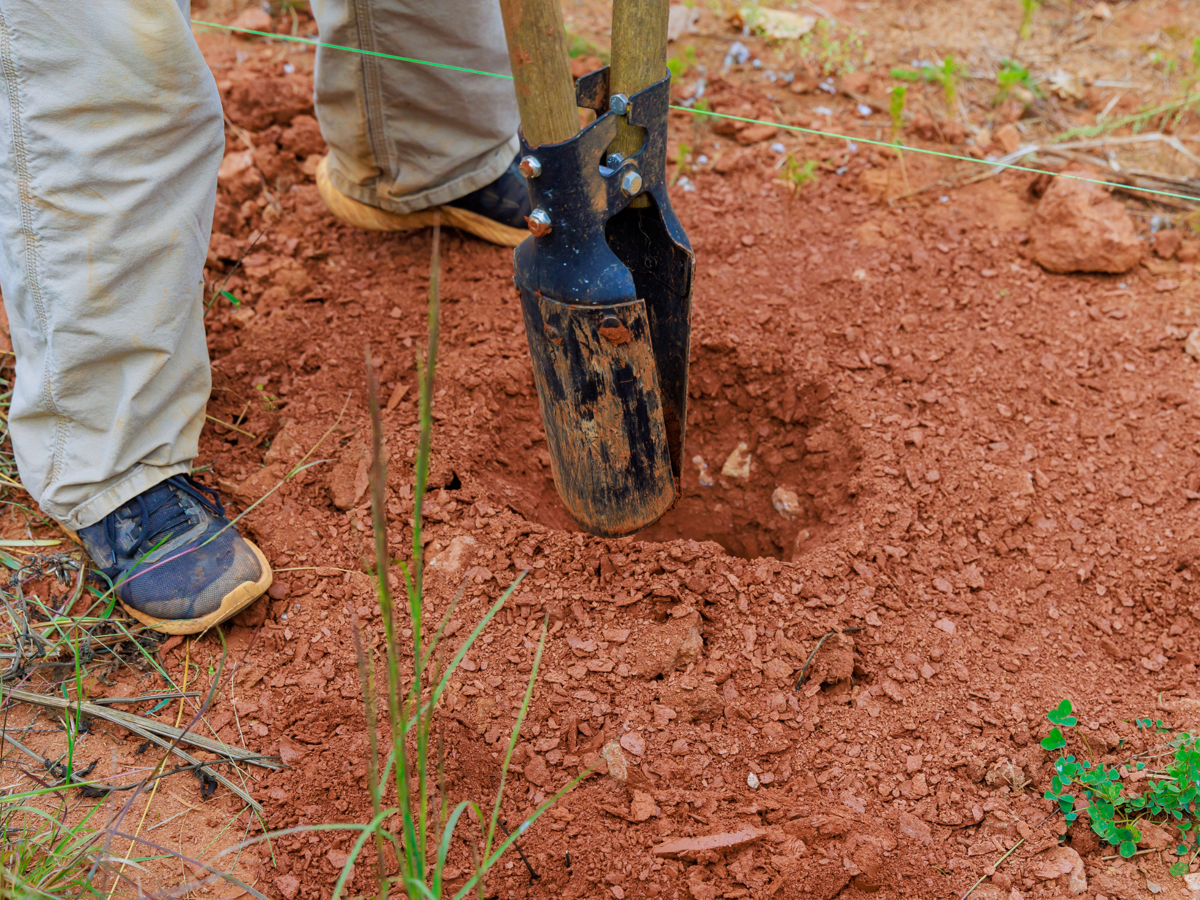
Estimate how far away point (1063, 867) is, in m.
1.497
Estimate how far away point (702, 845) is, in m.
1.514
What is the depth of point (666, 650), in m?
1.747
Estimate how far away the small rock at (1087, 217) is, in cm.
252.7
